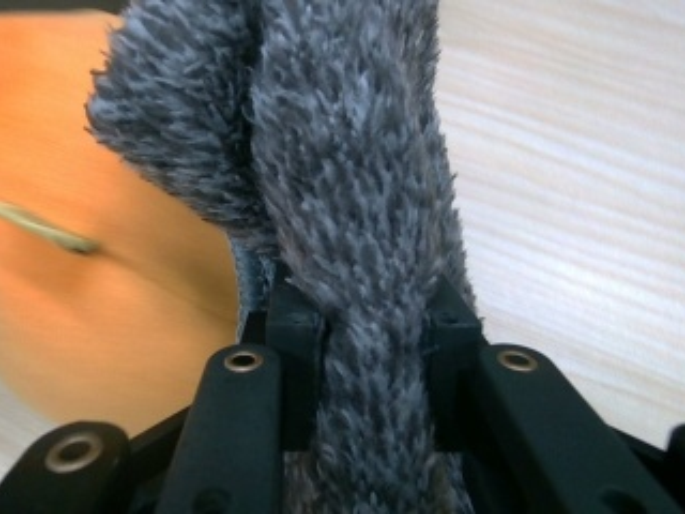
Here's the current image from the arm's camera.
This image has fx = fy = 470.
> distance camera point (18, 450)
15.9 centimetres
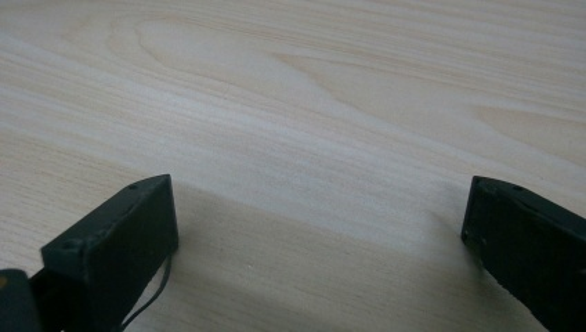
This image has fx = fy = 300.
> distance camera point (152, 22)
14.6 centimetres
